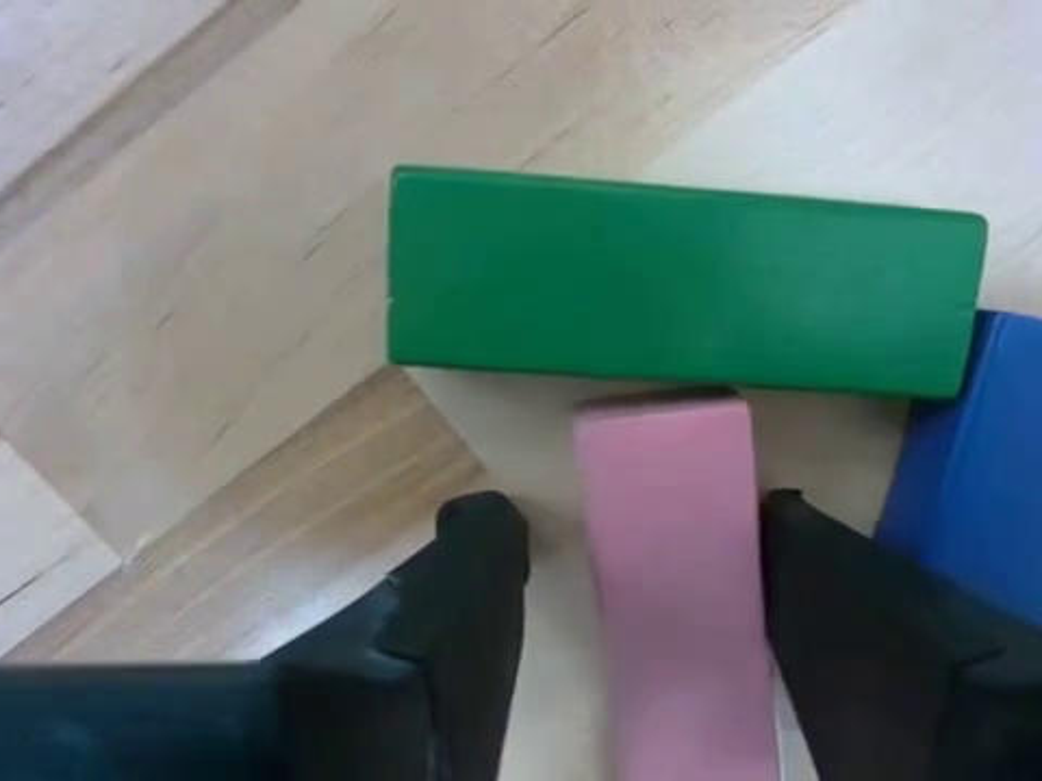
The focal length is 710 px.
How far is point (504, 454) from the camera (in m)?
0.105
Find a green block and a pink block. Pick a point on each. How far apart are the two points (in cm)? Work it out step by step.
Green block: pixel (680, 283), depth ~ 8.7 cm
Pink block: pixel (671, 569), depth ~ 9.6 cm
Gap across the image ~ 3.8 cm
Depth gap = 9.6 - 8.7 = 0.9 cm
Distance = sqrt(gap across the image**2 + depth gap**2) = sqrt(3.8**2 + 0.9**2) = 3.9 cm
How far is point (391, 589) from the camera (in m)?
0.072
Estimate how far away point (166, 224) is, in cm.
9.5
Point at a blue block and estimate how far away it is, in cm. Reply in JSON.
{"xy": [1019, 469], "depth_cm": 9.4}
